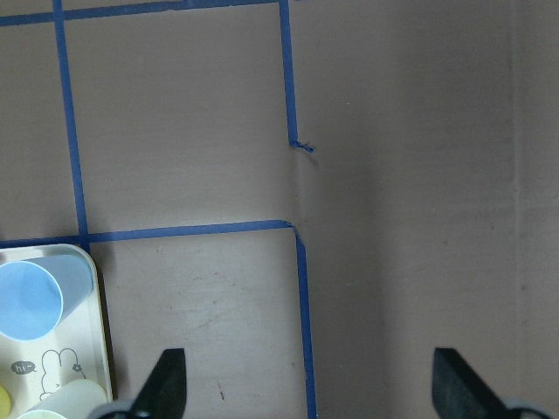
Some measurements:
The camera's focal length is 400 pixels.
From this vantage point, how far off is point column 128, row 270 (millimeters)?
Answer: 454
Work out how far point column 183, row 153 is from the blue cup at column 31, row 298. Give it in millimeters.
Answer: 223
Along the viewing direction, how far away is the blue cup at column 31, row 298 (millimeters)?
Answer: 429
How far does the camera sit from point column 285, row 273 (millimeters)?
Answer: 451
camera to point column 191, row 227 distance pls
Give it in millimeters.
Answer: 448
